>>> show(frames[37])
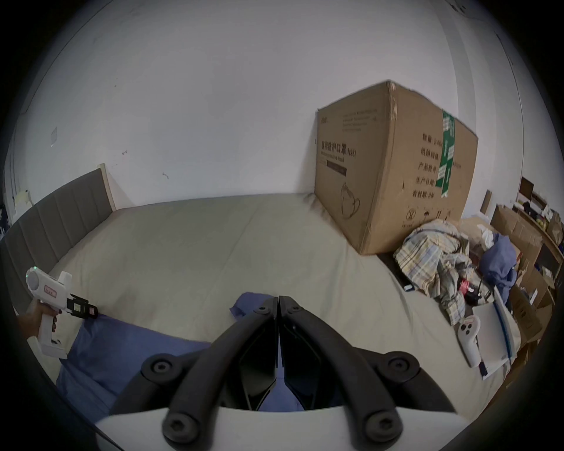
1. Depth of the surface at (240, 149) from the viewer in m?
About 0.839 m.
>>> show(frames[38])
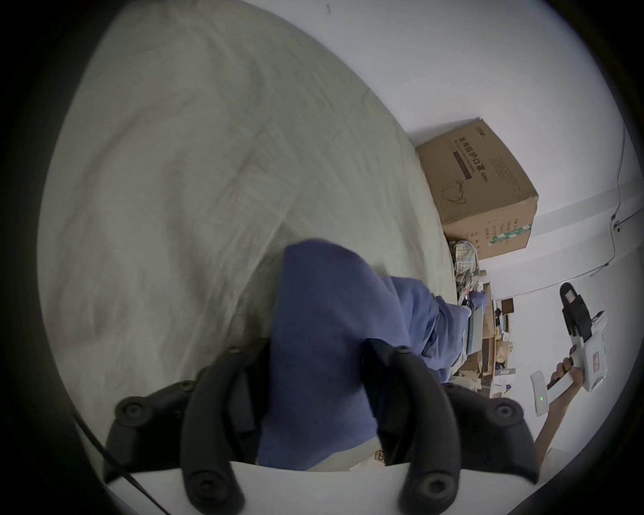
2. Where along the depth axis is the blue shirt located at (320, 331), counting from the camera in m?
About 0.103 m.
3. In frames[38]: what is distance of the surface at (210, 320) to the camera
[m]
About 0.076 m.
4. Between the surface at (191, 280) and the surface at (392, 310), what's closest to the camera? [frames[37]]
The surface at (392, 310).
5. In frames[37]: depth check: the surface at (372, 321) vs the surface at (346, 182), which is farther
The surface at (346, 182).
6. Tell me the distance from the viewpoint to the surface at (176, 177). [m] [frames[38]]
About 0.076 m.
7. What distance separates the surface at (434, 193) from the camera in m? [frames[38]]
About 0.780 m.
